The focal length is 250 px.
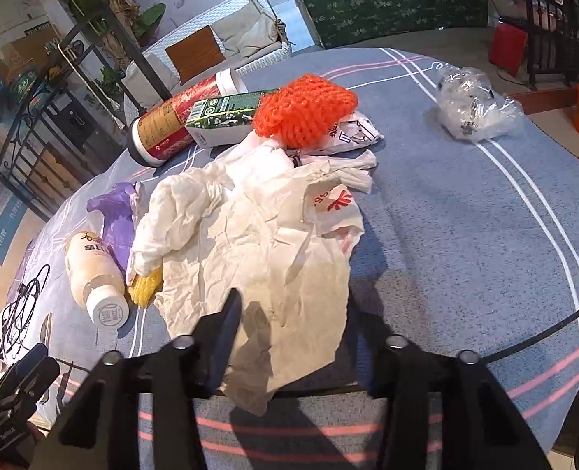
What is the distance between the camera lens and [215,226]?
0.451 ft

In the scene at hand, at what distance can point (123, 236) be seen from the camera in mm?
202

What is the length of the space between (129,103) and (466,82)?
1929mm

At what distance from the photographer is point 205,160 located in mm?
290

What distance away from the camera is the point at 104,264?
0.185 meters

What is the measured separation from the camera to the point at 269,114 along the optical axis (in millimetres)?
172

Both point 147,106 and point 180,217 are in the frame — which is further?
point 147,106

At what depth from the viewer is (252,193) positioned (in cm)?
14.1

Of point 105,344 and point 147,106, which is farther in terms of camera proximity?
point 147,106

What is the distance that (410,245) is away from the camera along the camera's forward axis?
0.130 meters

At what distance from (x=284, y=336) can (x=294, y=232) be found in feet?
0.144

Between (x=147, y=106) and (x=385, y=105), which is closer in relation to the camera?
(x=385, y=105)

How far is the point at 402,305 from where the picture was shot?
0.114m

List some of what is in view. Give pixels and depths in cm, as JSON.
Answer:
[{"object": "crumpled paper", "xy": [257, 246], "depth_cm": 11.7}]

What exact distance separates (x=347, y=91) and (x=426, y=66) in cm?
16.8

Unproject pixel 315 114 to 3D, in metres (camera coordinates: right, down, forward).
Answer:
(0.019, -0.087, 0.167)

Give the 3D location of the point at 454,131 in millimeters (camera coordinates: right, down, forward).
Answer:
(132, -83, 159)

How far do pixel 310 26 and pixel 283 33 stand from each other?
1088mm
